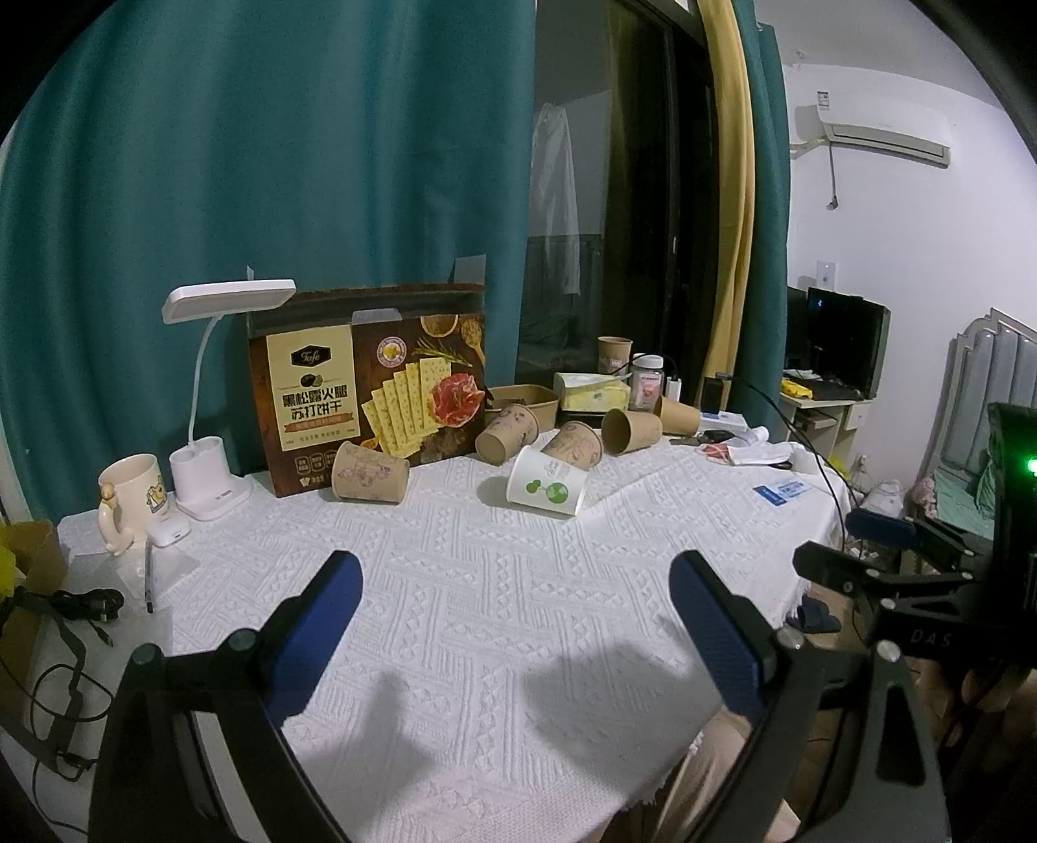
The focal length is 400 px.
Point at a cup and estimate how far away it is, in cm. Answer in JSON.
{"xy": [542, 481], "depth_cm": 45.0}
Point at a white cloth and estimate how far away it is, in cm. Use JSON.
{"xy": [516, 680], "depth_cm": 26.0}
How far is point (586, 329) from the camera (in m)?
1.474
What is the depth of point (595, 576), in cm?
37.2
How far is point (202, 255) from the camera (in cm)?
37.9
